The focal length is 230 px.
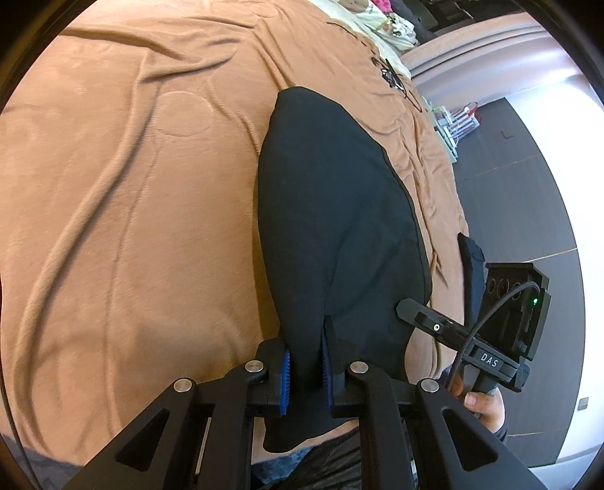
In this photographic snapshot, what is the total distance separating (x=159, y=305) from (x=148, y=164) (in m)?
0.084

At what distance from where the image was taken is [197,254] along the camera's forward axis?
0.121 m

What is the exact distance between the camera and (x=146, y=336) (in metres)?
0.091

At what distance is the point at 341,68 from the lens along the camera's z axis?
310 mm

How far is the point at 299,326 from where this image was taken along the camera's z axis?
10.4 centimetres

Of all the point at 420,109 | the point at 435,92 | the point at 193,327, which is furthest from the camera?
the point at 435,92

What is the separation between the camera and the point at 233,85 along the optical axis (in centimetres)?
15.9

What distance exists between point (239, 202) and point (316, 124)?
3.76 inches

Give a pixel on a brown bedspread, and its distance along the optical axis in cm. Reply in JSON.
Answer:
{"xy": [132, 188], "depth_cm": 10.0}

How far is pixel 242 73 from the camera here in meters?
0.168

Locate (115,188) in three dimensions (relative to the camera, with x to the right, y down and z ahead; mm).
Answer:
(-103, -41, 92)

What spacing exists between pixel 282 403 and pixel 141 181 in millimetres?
132

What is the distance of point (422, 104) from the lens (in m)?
0.668

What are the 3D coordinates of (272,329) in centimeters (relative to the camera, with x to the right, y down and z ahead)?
(-2.0, 4.3, 14.4)

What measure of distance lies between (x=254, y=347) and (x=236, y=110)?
180 millimetres

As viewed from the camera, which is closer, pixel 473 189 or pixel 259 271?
pixel 259 271

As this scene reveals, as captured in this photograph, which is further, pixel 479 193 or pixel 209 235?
pixel 479 193

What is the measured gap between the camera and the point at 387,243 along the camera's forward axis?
0.195m
